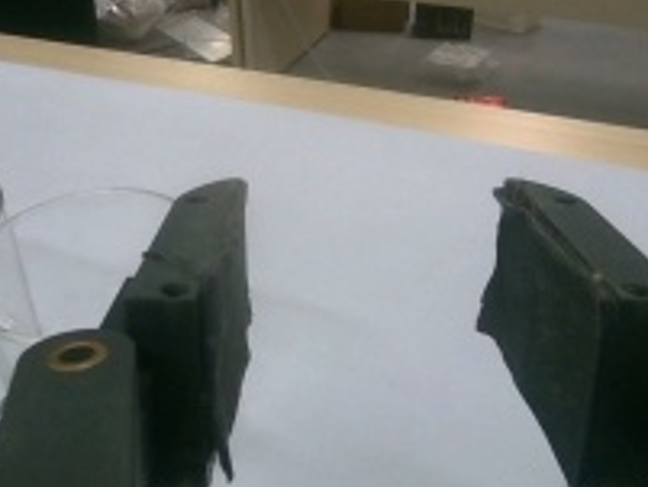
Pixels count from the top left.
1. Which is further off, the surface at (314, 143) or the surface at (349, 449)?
the surface at (314, 143)
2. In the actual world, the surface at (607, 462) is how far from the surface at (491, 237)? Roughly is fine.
~28 cm
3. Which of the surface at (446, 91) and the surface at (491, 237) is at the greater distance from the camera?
the surface at (446, 91)
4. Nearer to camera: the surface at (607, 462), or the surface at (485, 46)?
the surface at (607, 462)
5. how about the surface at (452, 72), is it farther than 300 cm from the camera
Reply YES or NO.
NO
